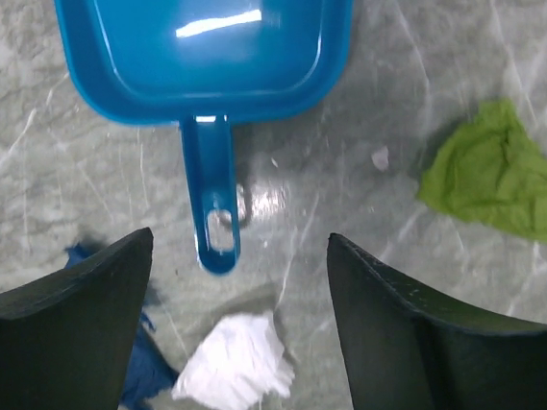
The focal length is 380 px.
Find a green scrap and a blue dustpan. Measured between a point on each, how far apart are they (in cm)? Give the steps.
Green scrap: pixel (489, 177), depth ~ 16.3 cm
Blue dustpan: pixel (208, 47), depth ~ 16.7 cm
Offset across the image ~ 13.6 cm
Depth offset = 16.7 - 16.3 = 0.4 cm
Total distance = sqrt(offset across the image**2 + depth offset**2) = sqrt(13.6**2 + 0.4**2) = 13.6 cm
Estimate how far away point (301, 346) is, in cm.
22.8
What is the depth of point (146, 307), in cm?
23.2
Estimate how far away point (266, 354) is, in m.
0.21
